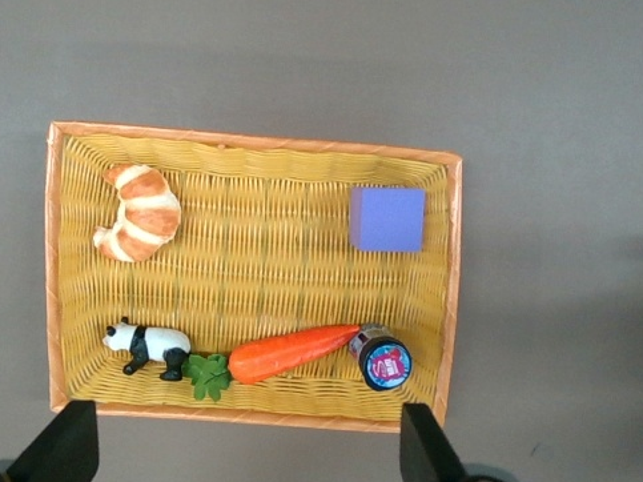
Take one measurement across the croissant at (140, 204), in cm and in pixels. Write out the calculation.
Real span: about 9.5 cm
Edges: (131, 261), (147, 166)
Span in the image = sqrt((147 - 131)^2 + (261 - 166)^2) = 96 px
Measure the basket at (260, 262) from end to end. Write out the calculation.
Real span: about 39.7 cm
Edges: (47, 265), (457, 292)
Span in the image = sqrt((457 - 47)^2 + (292 - 265)^2) = 411 px
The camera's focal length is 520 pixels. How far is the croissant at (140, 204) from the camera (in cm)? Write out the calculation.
Depth = focal length * real span / span in the image = 520 * 9.5 / 96 = 51.5 cm
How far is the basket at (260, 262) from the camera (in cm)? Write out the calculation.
Depth = focal length * real span / span in the image = 520 * 39.7 / 411 = 50.2 cm
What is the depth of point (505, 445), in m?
0.594
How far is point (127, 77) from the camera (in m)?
0.538
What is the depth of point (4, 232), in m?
0.548
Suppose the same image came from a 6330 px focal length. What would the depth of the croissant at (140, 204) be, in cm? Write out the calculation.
Depth = focal length * real span / span in the image = 6330 * 9.5 / 96 = 626.4 cm
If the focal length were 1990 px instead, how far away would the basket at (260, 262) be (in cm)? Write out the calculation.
Depth = focal length * real span / span in the image = 1990 * 39.7 / 411 = 192.2 cm
